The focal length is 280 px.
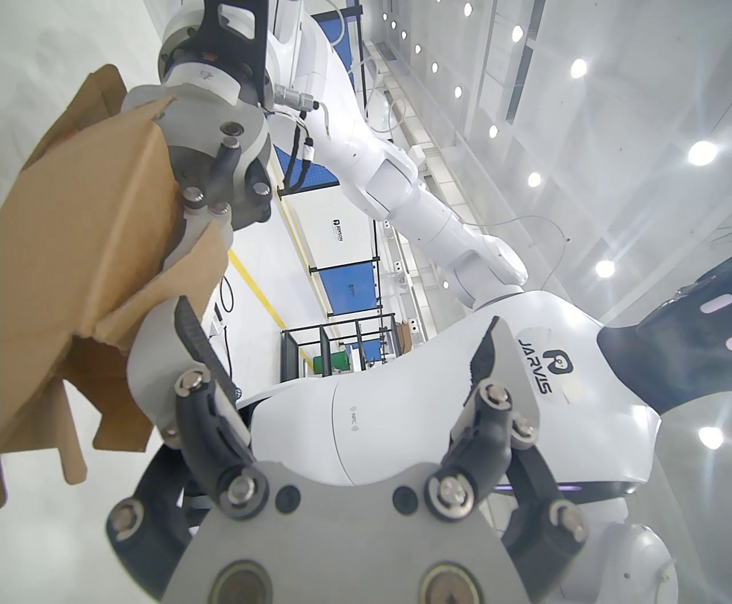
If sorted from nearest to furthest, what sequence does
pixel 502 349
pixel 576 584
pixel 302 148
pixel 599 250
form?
pixel 502 349 < pixel 302 148 < pixel 576 584 < pixel 599 250

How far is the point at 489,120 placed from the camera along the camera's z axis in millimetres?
4486

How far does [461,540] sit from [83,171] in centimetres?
15.6

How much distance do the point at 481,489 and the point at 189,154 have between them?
0.555 feet

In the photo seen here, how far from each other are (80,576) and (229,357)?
154.1 centimetres

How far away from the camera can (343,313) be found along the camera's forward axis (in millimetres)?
4497

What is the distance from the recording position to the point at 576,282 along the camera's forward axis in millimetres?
3798

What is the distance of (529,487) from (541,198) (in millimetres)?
5069

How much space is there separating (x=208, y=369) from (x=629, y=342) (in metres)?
0.489

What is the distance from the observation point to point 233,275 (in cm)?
185.5

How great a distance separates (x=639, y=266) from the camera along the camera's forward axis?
2.934 metres

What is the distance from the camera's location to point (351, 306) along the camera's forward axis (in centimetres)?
440.6

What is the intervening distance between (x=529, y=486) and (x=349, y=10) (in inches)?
119.11

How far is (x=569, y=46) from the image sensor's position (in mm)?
2806

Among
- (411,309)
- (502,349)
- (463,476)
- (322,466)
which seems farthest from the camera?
(411,309)

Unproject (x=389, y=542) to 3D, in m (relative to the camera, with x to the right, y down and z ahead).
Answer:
(0.008, 0.046, 0.051)

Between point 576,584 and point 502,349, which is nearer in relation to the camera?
point 502,349

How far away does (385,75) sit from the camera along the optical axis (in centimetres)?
572.0

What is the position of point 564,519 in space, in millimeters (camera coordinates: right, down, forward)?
(51, 51, 60)

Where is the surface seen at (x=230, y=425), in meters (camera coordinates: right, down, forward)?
(-0.034, 0.034, 0.077)

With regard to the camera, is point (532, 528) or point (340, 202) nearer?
point (532, 528)

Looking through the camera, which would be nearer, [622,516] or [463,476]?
[463,476]

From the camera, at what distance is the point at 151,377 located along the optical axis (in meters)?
0.079
